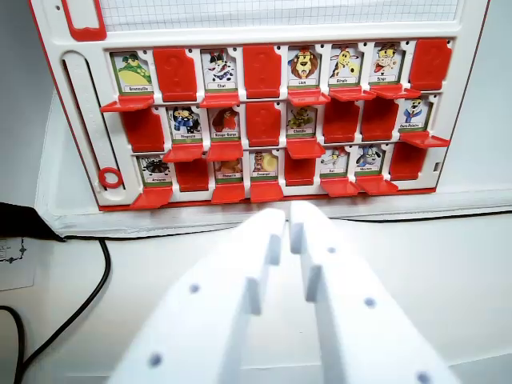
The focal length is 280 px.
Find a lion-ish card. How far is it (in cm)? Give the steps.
Location: (303, 66)
Edges: (288, 67), (319, 67)
Apparent size = 319 − 288 = 31 px
True size ≈ 2.4 cm
Depth = focal length × true size / apparent size = 280 × 2.4 / 31 = 21.7 cm
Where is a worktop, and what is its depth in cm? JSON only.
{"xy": [449, 265], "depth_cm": 26.6}
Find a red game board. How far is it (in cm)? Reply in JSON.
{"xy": [80, 104], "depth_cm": 21.1}
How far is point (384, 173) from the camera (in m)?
0.258
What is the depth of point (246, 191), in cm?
25.2
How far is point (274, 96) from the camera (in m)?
0.215
